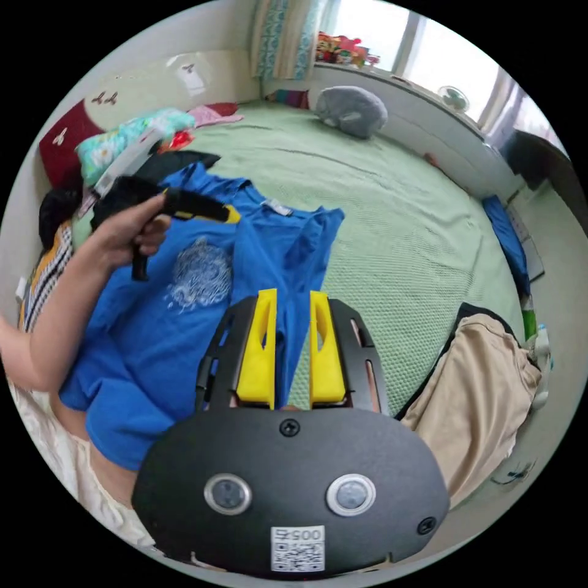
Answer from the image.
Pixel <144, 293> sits 0.216 metres from the camera.
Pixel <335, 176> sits 0.367 metres from the camera.
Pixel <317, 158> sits 0.405 metres from the camera.
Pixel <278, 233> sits 0.273 metres from the camera.
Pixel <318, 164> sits 0.389 metres from the camera.
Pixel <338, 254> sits 0.265 metres from the camera.
